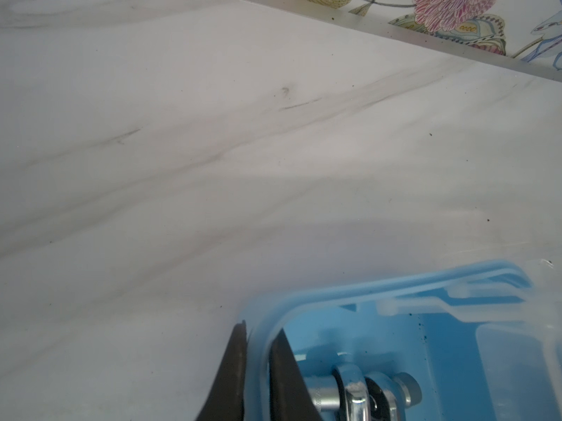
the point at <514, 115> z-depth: 291 millimetres.
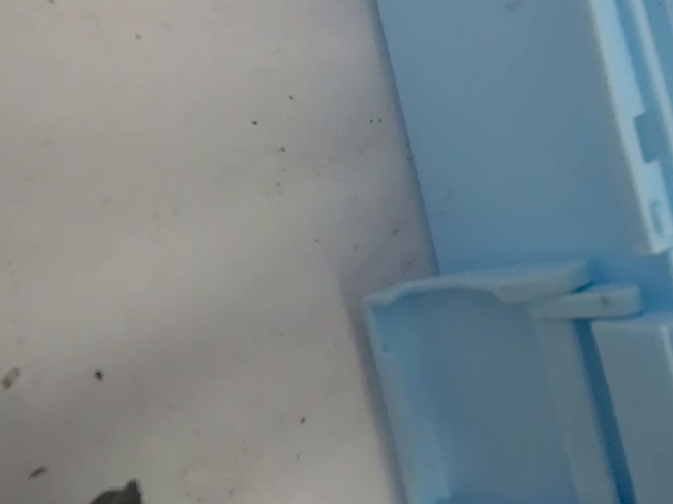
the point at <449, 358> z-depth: 140 millimetres.
